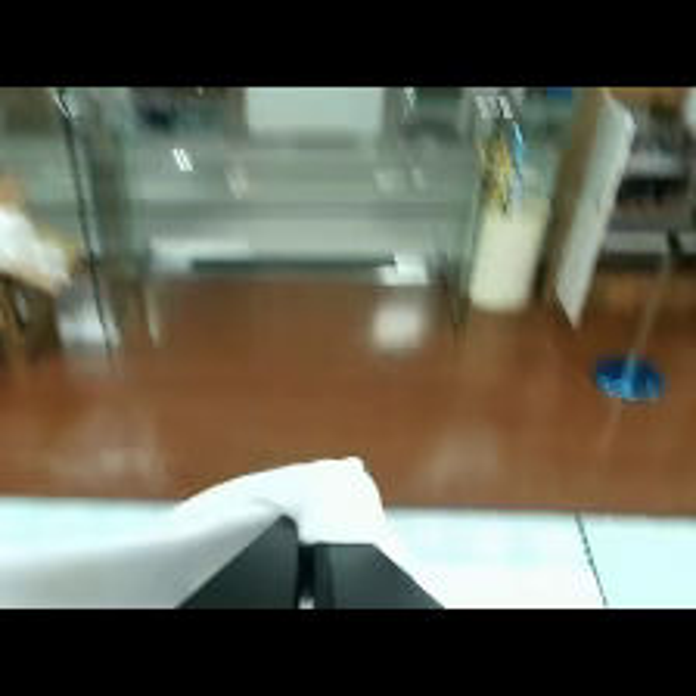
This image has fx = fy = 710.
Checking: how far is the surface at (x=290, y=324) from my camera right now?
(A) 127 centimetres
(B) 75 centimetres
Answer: (A) 127 centimetres
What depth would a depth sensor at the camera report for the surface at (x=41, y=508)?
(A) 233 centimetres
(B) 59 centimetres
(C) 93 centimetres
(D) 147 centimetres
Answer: (C) 93 centimetres
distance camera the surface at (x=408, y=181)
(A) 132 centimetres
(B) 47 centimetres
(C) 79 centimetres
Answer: (A) 132 centimetres
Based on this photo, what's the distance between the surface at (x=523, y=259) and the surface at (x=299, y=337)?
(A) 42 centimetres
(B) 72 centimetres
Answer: (A) 42 centimetres
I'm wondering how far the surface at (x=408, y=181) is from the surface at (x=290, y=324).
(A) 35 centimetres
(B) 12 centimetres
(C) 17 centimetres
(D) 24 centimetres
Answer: (A) 35 centimetres
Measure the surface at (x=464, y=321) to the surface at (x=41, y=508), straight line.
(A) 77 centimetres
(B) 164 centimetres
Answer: (A) 77 centimetres
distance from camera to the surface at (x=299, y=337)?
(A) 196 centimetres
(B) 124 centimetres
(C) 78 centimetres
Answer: (B) 124 centimetres
